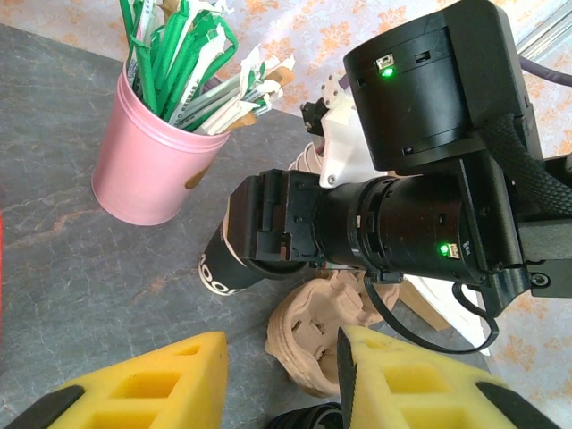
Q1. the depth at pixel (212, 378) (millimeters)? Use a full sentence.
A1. Pixel (212, 378) lies at roughly 69 millimeters from the camera.

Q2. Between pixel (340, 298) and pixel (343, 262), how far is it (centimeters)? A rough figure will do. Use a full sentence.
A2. The distance from pixel (343, 262) to pixel (340, 298) is 18 centimeters.

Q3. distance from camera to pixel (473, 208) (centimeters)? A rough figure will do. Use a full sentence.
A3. Pixel (473, 208) appears at a camera distance of 15 centimeters.

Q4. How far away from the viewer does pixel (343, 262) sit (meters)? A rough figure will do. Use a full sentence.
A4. Looking through the camera, pixel (343, 262) is about 0.23 meters away.

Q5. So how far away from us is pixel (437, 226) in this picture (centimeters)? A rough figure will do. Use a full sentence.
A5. Seen from the camera, pixel (437, 226) lies at a depth of 16 centimeters.

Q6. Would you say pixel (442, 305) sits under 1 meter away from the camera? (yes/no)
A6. Yes

